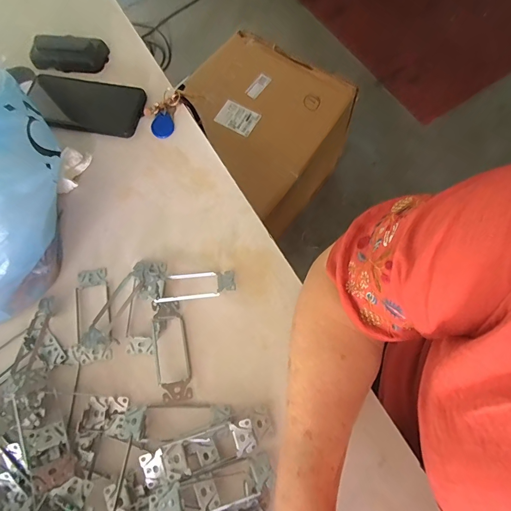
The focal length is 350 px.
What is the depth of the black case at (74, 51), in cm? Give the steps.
Opposite edges: (31, 49), (109, 58)
True size ≈ 11.3 cm
Size in pixels = √((109 − 31)² + (58 − 49)²) = 79 px
Depth = focal length × true size ÷ size in pixels = 350 × 11.3 ÷ 79 = 50.1 cm
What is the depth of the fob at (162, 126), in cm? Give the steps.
Opposite edges: (162, 111), (162, 138)
True size ≈ 3.8 cm
Size in pixels = 138 − 111 = 27 px
Depth = focal length × true size ÷ size in pixels = 350 × 3.8 ÷ 27 = 49.3 cm
